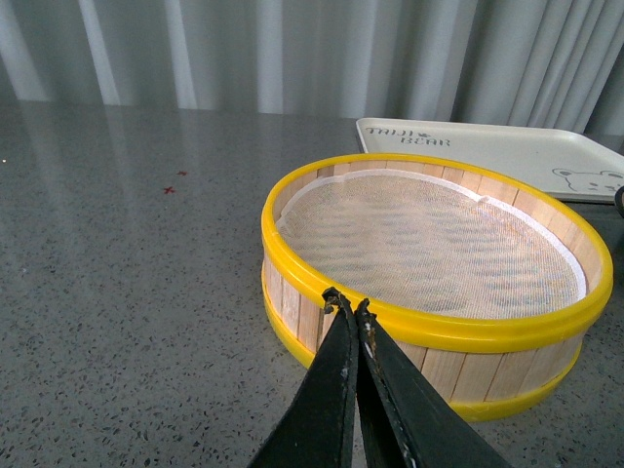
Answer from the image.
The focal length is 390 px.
How much distance separates the camera from the surface at 250,149? Answer: 54.1 cm
Is the surface at 118,405 in front of the surface at 243,269, as seen from the camera? Write 1 for yes and 0 for no. Answer: 1
Which is farther out, the surface at 534,208 or the surface at 567,157? Answer: The surface at 567,157
From the camera, how far is the surface at 554,453? Answer: 18.8 cm
How far back from the lens is the surface at 161,254? Answer: 31.1 cm
How far is the surface at 534,208 from the surface at 161,254? Answer: 29.5 cm
Estimate the true distance between the surface at 554,453 and the surface at 118,405. Answer: 21.8 cm
